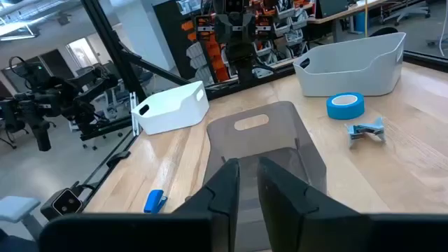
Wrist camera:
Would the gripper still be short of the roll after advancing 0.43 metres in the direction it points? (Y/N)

N.

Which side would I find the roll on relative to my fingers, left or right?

Right!

